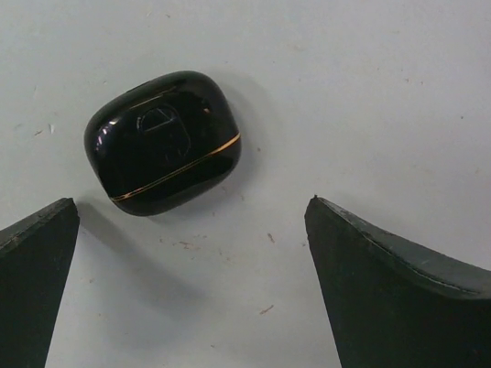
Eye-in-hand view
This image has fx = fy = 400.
The z-distance from the camera to the glossy black charging case is 13.1 centimeters.
The width of the glossy black charging case is 5.2 centimeters.
